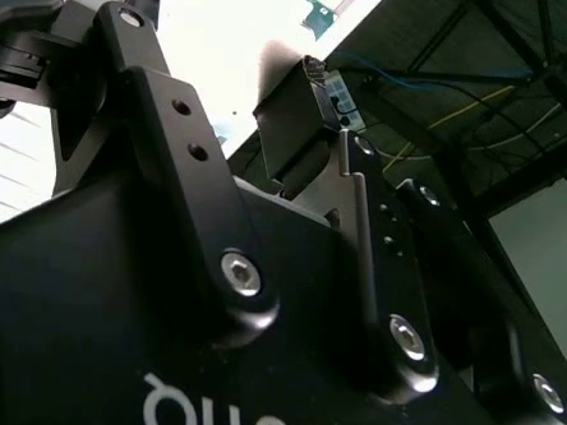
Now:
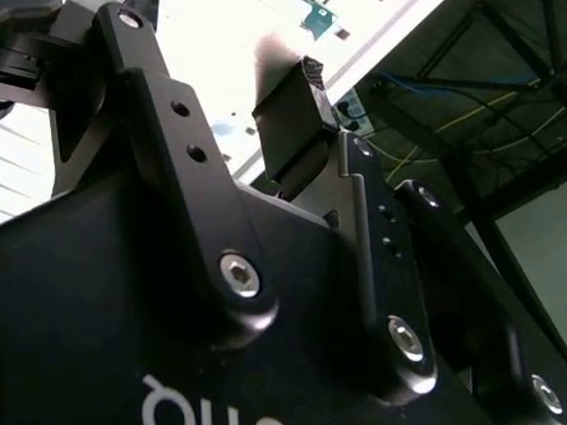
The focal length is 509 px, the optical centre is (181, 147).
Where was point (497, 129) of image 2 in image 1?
[491, 125]
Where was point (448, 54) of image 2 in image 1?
[440, 47]
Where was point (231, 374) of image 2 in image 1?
on the gripper
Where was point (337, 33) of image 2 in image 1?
hidden
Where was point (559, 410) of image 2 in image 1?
on the gripper
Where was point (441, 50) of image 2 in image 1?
[432, 43]
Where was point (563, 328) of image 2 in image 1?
[556, 331]
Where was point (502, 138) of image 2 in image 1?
[497, 134]
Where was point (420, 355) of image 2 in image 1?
on the gripper
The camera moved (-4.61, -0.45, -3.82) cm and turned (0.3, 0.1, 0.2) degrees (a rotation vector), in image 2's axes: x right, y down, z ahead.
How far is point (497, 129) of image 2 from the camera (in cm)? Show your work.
Same point in image 1: (491, 125)
Lens distortion: small
With the camera's turn undone = (491, 125) rotated by (-0.3, -0.1, -0.2) degrees = (490, 127)
Disparity in x = 490 - 497 = -7 px, too small to triangulate
Estimated depth ≈ 150.7 cm
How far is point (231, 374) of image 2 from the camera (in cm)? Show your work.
Same point in image 1: it moves with the camera, so can't triangulate
Estimated depth ≈ 6.6 cm
